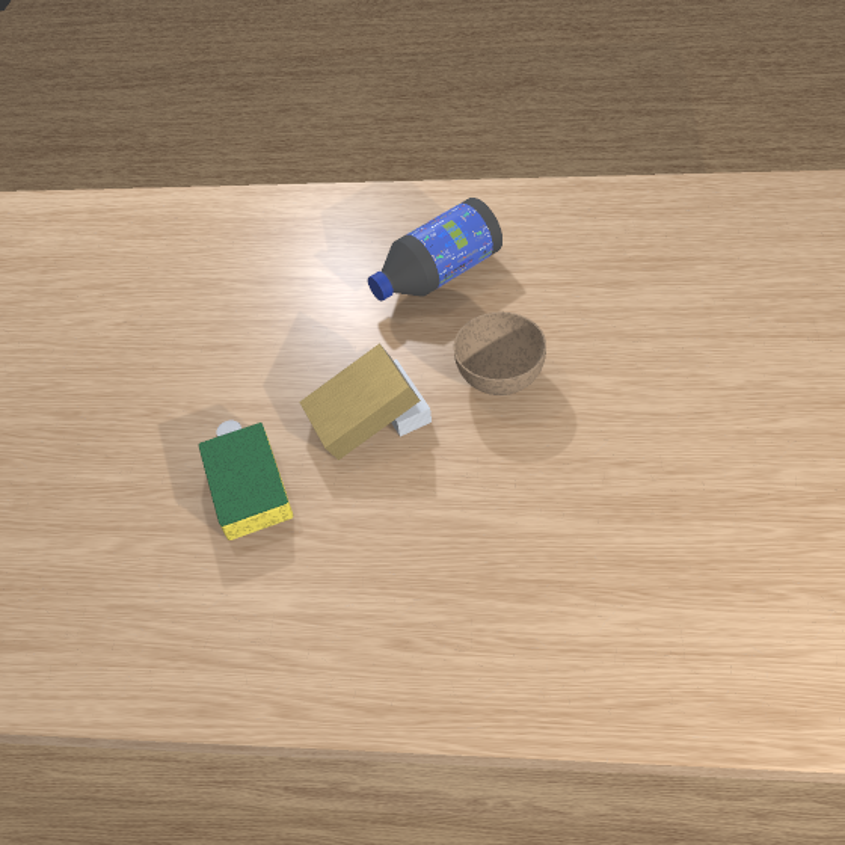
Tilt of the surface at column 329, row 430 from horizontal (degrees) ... 19°
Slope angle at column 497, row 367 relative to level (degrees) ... 0°
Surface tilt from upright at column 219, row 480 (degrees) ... 90°
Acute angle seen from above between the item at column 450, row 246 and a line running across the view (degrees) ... 38°
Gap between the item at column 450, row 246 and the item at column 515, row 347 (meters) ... 0.082 m
